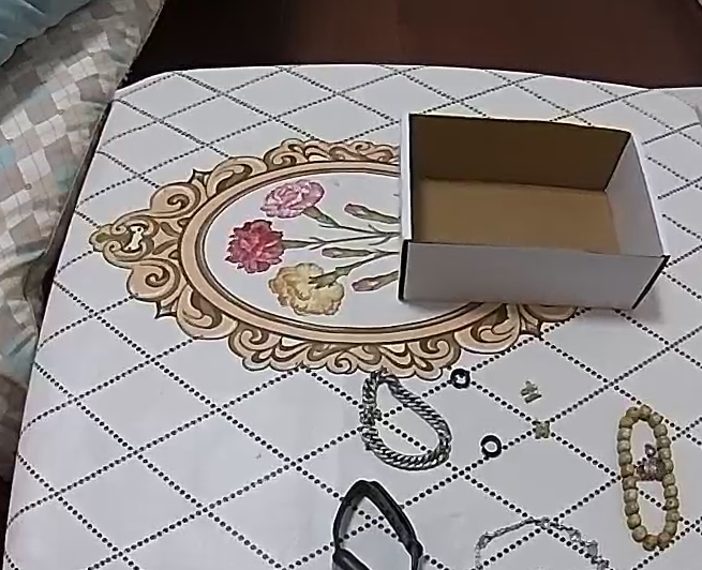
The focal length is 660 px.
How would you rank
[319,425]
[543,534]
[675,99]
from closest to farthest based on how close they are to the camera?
[543,534], [319,425], [675,99]

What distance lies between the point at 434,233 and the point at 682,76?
3.745ft

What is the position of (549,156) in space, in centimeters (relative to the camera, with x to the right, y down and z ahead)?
(15.4, -10.4, 49.7)

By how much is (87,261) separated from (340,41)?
0.986m

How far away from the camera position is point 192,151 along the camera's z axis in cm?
55.0

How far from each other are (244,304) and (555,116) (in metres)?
0.330

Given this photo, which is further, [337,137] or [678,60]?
[678,60]

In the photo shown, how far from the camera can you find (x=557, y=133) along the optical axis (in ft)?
1.565

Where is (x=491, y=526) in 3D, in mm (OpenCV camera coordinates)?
(87, 148, 380)

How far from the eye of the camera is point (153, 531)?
14.94 inches

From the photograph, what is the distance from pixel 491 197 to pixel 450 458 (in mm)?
218

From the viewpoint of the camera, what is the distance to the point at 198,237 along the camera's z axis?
501mm

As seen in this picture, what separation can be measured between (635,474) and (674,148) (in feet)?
1.067

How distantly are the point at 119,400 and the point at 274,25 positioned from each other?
1134mm

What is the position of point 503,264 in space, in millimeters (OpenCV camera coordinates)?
(99, -15, 424)

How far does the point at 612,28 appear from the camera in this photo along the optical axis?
138.3 centimetres

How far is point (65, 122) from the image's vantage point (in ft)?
1.865

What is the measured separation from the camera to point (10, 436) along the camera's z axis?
1.609 feet

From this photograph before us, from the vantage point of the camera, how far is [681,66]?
1322 millimetres

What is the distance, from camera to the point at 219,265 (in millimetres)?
487

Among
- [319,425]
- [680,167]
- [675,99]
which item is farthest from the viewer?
[675,99]

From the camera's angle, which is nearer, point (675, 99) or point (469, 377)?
point (469, 377)

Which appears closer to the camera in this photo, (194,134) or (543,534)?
(543,534)
